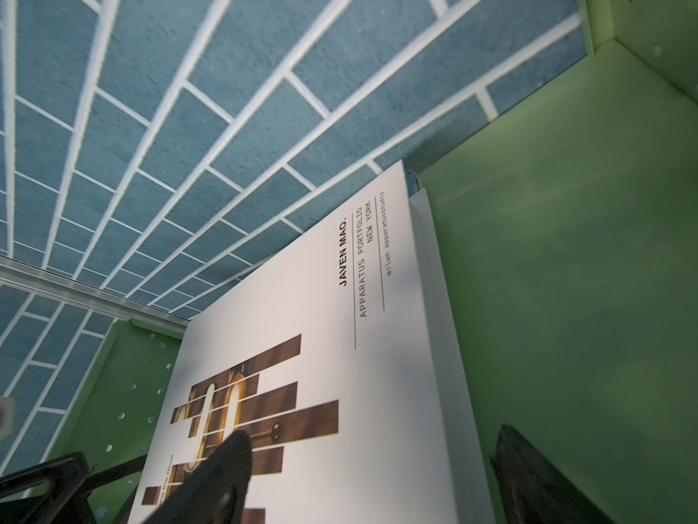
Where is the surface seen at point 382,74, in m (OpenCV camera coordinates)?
(0.022, -0.109, 0.187)

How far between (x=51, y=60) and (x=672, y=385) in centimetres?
36.2

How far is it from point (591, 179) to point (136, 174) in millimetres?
361

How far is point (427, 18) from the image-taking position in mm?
160

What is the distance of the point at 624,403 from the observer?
0.089 metres

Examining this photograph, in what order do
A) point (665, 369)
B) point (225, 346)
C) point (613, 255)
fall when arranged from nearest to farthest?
1. point (665, 369)
2. point (613, 255)
3. point (225, 346)

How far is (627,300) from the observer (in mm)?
100

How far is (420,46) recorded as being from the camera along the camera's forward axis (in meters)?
0.172

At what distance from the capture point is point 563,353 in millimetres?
106

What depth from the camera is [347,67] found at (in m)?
0.187

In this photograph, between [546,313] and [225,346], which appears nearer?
[546,313]

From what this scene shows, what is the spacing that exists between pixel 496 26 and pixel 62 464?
1.033 ft

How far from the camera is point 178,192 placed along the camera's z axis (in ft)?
1.030

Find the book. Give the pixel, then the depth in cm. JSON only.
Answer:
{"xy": [327, 362], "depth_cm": 15.0}

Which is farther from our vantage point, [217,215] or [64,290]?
[64,290]

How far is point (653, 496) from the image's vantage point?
0.076 m

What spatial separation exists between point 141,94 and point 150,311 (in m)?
0.535

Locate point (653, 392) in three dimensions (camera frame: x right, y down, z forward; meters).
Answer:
(0.095, 0.038, 0.085)
